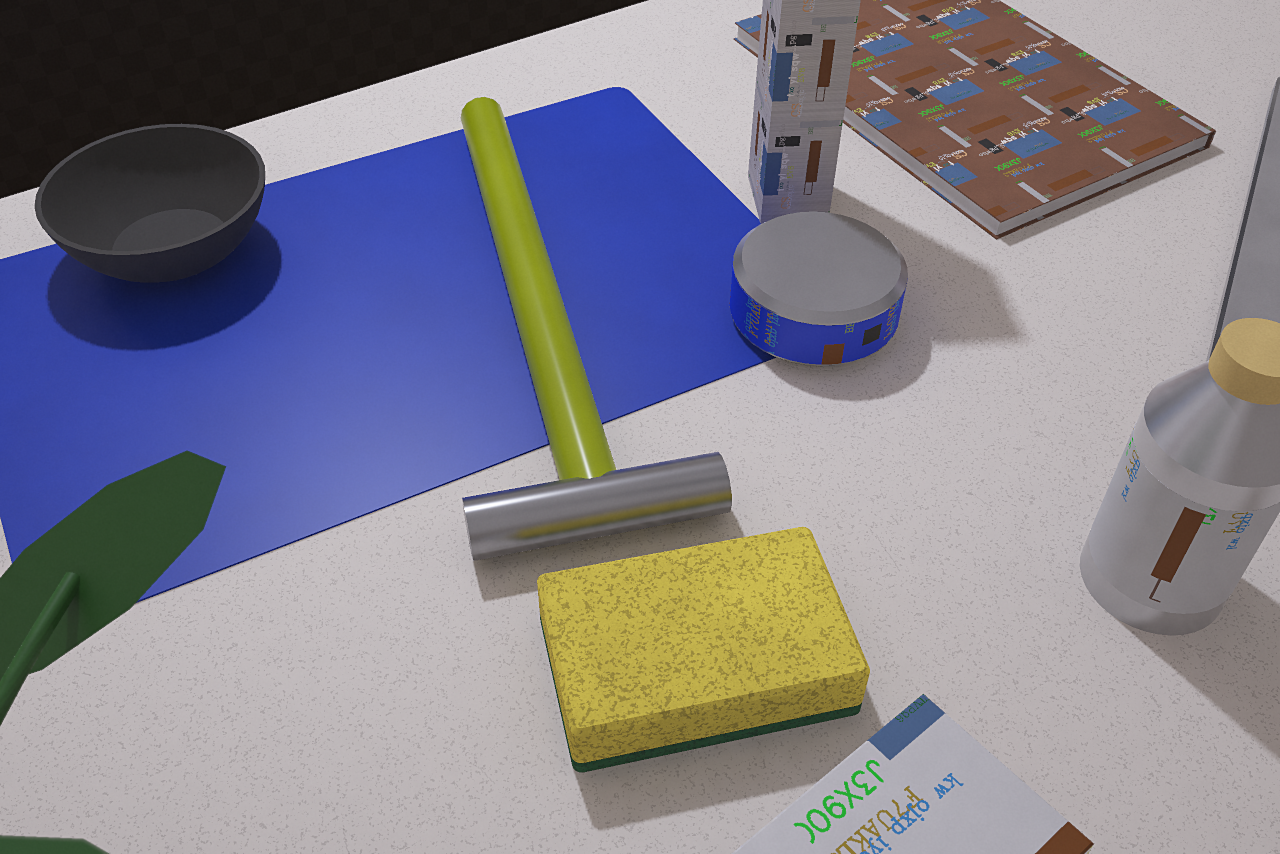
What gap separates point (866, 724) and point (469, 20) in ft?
2.839

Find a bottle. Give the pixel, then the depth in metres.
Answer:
[1192,489], 0.446 metres

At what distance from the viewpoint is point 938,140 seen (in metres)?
0.722

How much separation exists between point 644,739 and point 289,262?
0.342 m

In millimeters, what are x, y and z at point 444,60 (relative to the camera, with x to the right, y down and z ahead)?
(-181, -339, 1159)

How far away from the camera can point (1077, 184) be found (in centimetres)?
69.3

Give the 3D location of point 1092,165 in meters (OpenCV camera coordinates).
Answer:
(0.255, -0.147, 0.706)

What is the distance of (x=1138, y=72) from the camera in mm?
800

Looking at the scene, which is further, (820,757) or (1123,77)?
(1123,77)

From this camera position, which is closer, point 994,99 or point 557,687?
point 557,687

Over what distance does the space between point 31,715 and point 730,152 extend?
1.541 ft

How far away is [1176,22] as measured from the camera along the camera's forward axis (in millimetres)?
845

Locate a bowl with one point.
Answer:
[153, 201]

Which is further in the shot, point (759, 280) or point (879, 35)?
point (879, 35)

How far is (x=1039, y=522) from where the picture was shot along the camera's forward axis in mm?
541

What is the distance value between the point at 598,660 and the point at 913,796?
0.125m

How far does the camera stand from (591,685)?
450mm

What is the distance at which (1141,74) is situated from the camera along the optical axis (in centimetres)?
79.8

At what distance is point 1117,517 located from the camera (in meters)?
0.485
